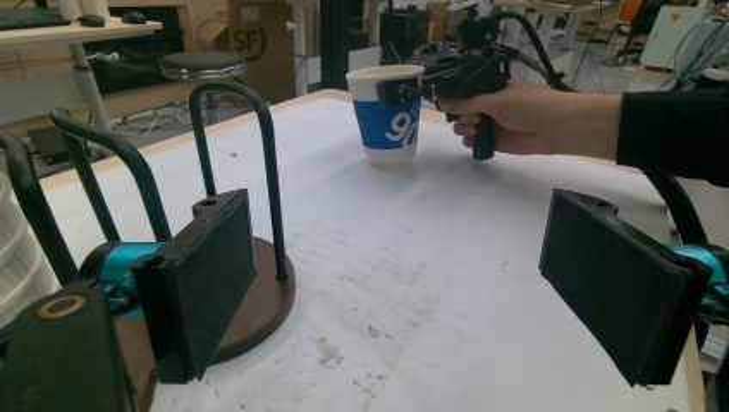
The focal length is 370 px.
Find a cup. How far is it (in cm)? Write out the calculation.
Location: (387, 124)
Opposite edges: (356, 115), (418, 115)
Span in pixels = 418 − 356 = 62 px
Actual span ≈ 6.4 cm
Depth = focal length × actual span ÷ span in pixels = 370 × 6.4 ÷ 62 = 38.2 cm
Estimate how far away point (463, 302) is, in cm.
25.2
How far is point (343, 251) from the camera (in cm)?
29.4
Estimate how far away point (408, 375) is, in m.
0.205
